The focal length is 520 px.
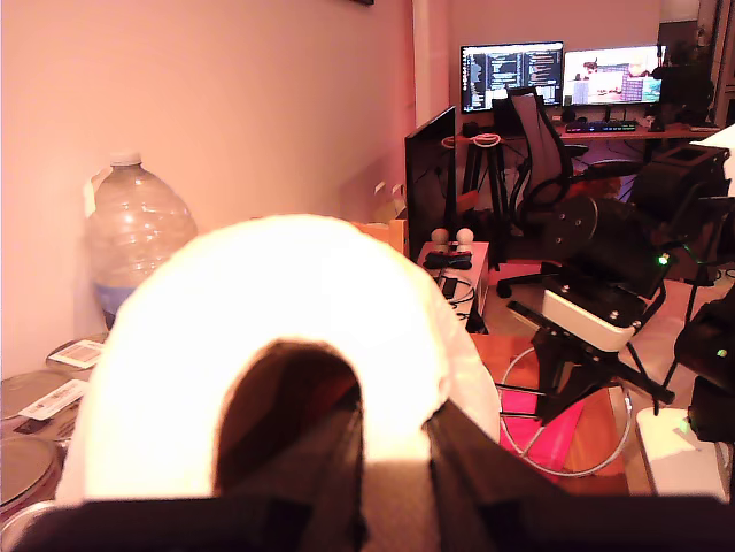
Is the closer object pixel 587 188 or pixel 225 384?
pixel 225 384

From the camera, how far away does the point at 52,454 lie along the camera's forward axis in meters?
0.493

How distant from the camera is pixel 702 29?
331.3 centimetres

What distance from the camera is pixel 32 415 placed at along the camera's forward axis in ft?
1.807

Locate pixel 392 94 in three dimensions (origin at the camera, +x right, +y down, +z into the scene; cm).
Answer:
(7.1, -78.5, 218.3)

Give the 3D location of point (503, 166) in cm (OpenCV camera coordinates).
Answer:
(81.4, -73.6, 330.1)

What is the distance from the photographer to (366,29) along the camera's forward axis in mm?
1852

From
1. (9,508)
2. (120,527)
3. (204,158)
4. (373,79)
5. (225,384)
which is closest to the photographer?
(120,527)

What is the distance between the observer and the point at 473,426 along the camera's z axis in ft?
0.342

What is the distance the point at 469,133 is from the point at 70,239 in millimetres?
3018

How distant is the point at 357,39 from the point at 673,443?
159.1cm

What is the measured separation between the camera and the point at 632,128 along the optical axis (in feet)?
11.293

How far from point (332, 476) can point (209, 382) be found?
2.8cm

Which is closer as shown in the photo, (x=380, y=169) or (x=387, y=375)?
(x=387, y=375)

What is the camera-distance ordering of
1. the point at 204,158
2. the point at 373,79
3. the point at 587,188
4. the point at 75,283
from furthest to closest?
the point at 587,188 → the point at 373,79 → the point at 204,158 → the point at 75,283

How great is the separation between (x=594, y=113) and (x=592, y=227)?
3543mm

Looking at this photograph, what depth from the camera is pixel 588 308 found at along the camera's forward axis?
1.403ft

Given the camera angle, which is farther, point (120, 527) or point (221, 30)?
point (221, 30)

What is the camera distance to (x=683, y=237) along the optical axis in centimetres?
45.3

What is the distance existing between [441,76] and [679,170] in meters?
2.664

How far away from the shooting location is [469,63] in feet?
10.947

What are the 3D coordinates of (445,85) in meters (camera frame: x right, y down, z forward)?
(0.399, -1.124, 2.981)
